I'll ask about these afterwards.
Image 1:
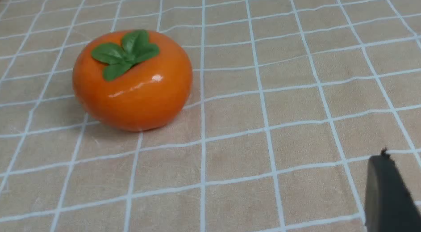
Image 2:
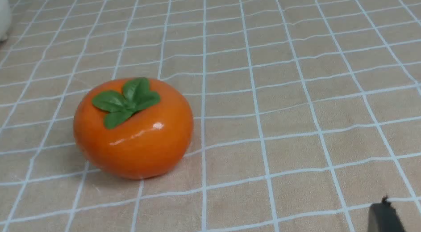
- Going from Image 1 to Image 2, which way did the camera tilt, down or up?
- Up
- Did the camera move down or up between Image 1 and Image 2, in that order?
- Up
